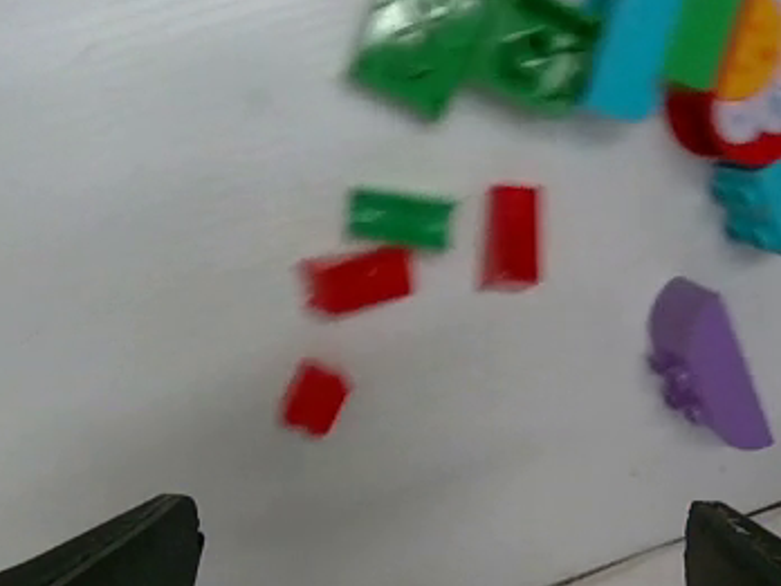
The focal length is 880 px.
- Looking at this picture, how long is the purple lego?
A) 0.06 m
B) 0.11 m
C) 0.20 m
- A) 0.06 m
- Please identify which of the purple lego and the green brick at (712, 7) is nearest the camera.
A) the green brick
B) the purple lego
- A) the green brick
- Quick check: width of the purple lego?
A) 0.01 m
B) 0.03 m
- B) 0.03 m
